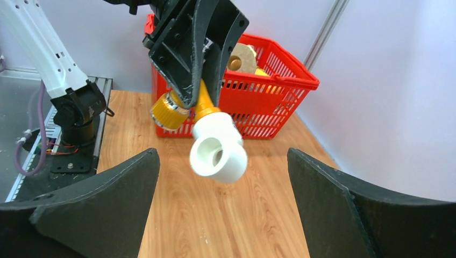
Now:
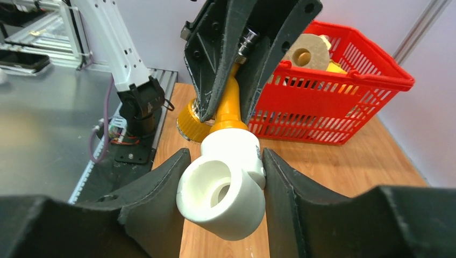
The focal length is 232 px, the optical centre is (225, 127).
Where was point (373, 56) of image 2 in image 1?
[289, 62]
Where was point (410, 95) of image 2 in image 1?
[318, 95]
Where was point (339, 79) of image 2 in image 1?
[265, 81]
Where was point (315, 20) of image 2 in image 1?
[244, 32]
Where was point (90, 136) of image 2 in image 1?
[16, 149]
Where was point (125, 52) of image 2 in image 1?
[57, 56]
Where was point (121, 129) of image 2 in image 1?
[53, 139]
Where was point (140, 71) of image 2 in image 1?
[76, 75]
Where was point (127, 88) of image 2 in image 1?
[63, 93]
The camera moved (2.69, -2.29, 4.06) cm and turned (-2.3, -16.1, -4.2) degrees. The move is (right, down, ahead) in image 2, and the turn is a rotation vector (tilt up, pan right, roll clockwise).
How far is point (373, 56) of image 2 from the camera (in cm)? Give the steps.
Match in image 1: (289, 62)
Lens distortion: small
Corrected for the turn = (289, 62) rotated by (2.3, 16.1, 4.2) degrees = (375, 50)
Shift in y = 50 - 56 = -6 px, too small to triangulate
Estimated depth: about 59.4 cm
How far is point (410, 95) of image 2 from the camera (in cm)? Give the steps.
Match in image 1: (318, 95)
Lens distortion: small
Corrected for the turn = (318, 95) rotated by (2.3, 16.1, 4.2) degrees = (410, 90)
Shift in y = 90 - 95 = -5 px, too small to triangulate
Estimated depth: about 71.4 cm
